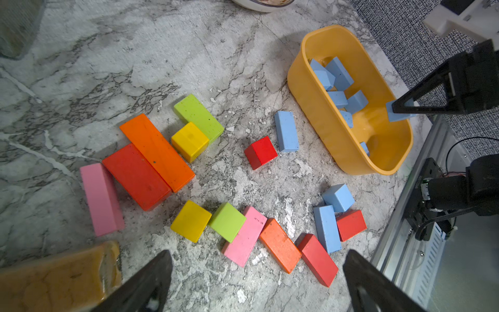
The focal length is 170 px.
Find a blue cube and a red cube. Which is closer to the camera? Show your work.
Blue cube: pixel (338, 197), depth ≈ 25.5 cm
Red cube: pixel (260, 152), depth ≈ 22.2 cm
Compare the depths: 22.2 < 25.5
Closer: red cube
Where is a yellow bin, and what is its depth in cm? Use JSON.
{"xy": [387, 137], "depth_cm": 34.3}
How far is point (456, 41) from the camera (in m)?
0.44
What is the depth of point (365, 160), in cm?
25.2
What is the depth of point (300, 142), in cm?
28.9
